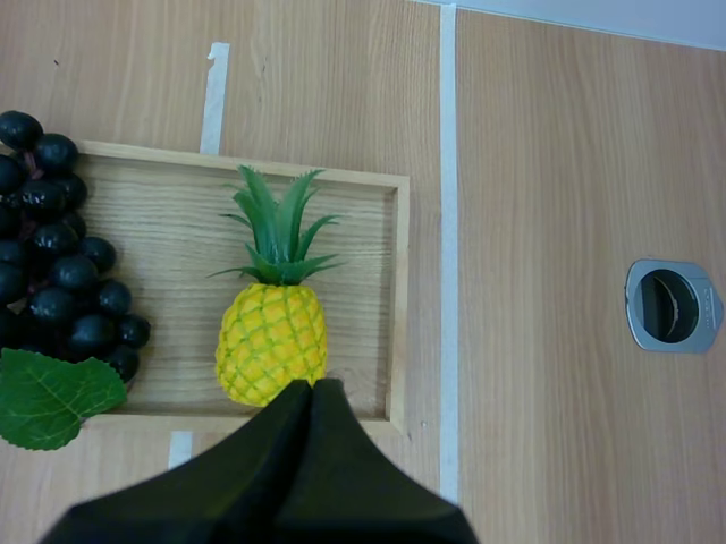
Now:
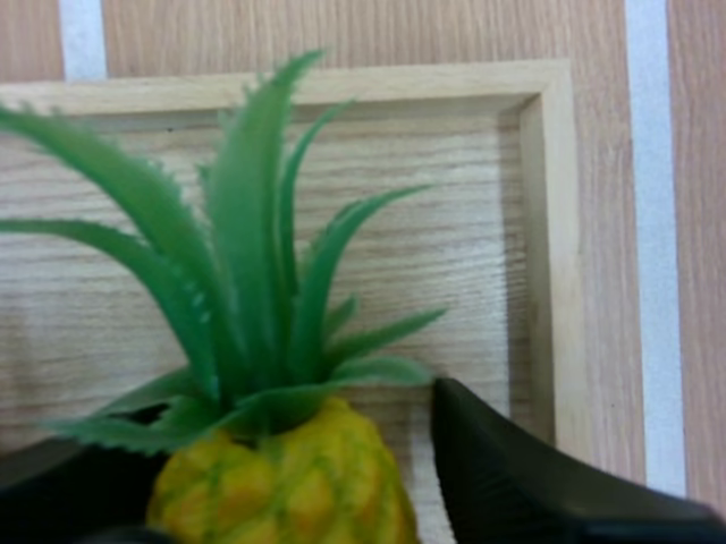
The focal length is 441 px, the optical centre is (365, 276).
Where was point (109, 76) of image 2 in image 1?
[220, 154]
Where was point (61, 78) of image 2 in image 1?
[198, 152]
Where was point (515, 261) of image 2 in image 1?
[386, 253]
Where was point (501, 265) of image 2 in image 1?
[380, 255]
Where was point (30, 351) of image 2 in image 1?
[163, 265]
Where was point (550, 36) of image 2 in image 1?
[410, 168]
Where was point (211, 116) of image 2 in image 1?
[269, 176]
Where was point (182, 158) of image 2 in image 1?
hidden
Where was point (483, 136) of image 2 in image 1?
[377, 202]
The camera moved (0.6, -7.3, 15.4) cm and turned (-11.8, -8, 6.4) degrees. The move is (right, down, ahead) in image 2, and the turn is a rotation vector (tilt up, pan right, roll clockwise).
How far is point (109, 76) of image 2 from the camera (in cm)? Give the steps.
In image 1: (220, 154)
Lens distortion: small
With the camera's turn undone = (220, 154) rotated by (11.8, 8, -6.4) degrees = (259, 71)
Parallax in x = 259 - 109 = 150 px
Pixels from centre = 259 - 365 = -106 px
Depth = (focal length × move right - pixels from centre × move ahead) / parallax = (441 × 0.6 - (-106) × 15.4) / 150 = (264.6 - (-1632.4)) / 150 = 1897 / 150 = 12.6 cm
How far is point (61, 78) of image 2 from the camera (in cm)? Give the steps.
In image 1: (198, 152)
Lens distortion: small
With the camera's turn undone = (198, 152) rotated by (11.8, 8, -6.4) degrees = (237, 72)
Parallax in x = 237 - 61 = 176 px
Pixels from centre = 237 - 365 = -128 px
Depth = (focal length × move right - pixels from centre × move ahead) / parallax = (441 × 0.6 - (-128) × 15.4) / 176 = (264.6 - (-1971.2)) / 176 = 2235.8 / 176 = 12.7 cm
